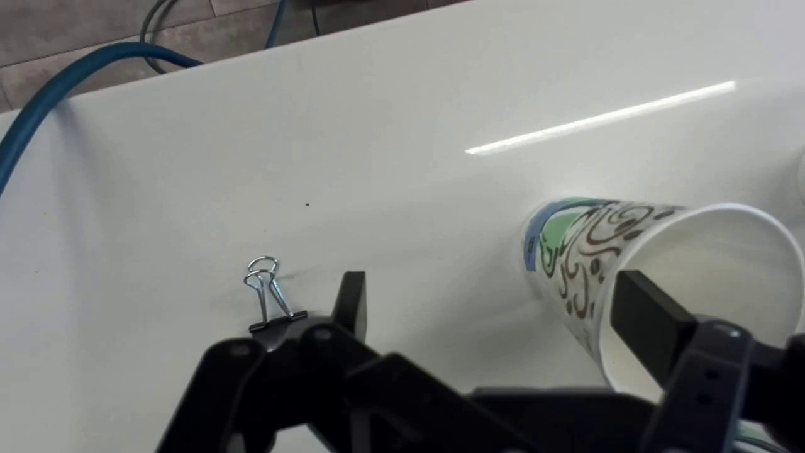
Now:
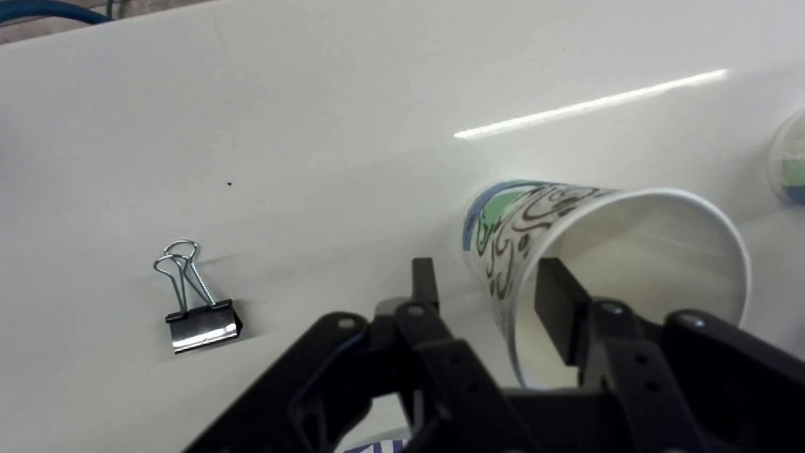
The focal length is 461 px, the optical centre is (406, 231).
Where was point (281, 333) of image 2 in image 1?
hidden
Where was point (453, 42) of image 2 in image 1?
[506, 72]
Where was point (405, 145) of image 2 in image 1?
[463, 165]
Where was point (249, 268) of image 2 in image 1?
[323, 281]
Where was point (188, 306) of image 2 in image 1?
[269, 317]
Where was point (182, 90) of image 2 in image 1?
[267, 122]
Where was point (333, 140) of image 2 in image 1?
[398, 163]
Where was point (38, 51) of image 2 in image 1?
[144, 92]
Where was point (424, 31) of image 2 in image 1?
[480, 63]
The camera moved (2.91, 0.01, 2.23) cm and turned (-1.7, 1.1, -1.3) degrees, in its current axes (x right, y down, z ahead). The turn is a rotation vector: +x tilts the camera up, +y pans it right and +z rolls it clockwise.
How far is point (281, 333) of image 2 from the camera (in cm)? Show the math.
Same point in image 1: hidden, so can't triangulate
Depth by eye ≈ 25.7 cm
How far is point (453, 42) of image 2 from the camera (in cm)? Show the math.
Same point in image 1: (506, 72)
Lens distortion: small
Corrected for the turn = (506, 72) rotated by (1.7, -1.1, 1.3) degrees = (502, 59)
Shift in x = 502 - 453 = 49 px
Pixels from centre = 502 - 406 = 96 px
Depth = (focal length × move right - pixels from centre × move ahead) / shift = (461 × 2.91 - 96 × 2.23) / 49 = (1341.51 - 214.08) / 49 = 1127.43 / 49 = 23.0 cm
